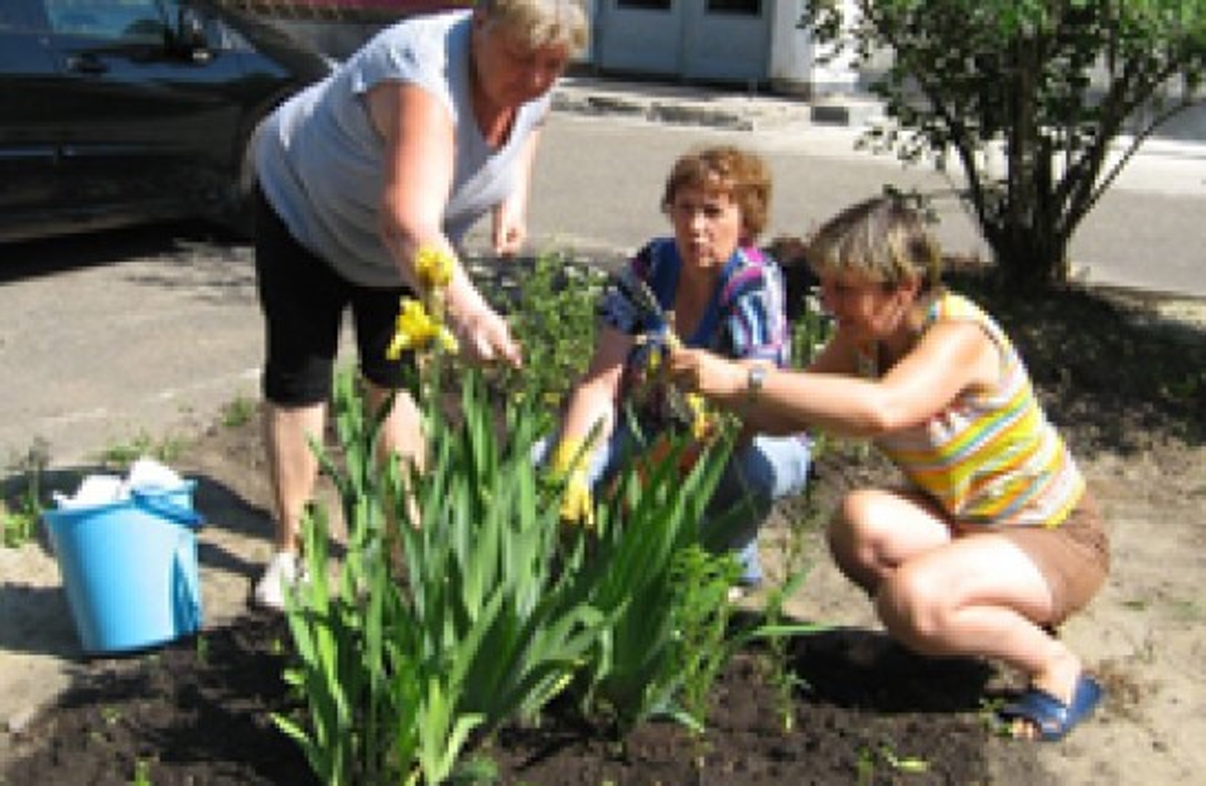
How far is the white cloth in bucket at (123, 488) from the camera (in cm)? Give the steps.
Edges: (53, 499), (178, 473)
Actual size ≈ 27.6 cm
Size in the image = √((178 − 53)² + (499 − 473)²) = 128 px
Focal length ≈ 1500 px
Distance = focal length × actual size ÷ size in the image = 1500 × 27.6 ÷ 128 = 323.4 cm
